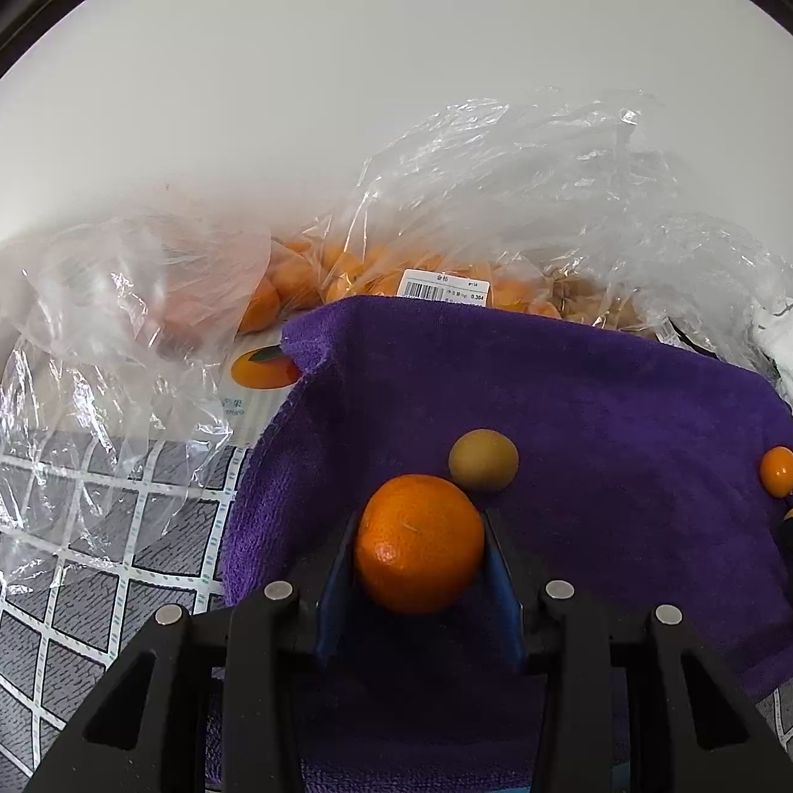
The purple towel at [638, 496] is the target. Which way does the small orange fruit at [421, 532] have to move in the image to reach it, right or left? right
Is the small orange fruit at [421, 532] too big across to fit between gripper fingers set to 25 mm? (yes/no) yes
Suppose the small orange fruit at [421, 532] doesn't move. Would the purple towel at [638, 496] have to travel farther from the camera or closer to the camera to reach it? closer
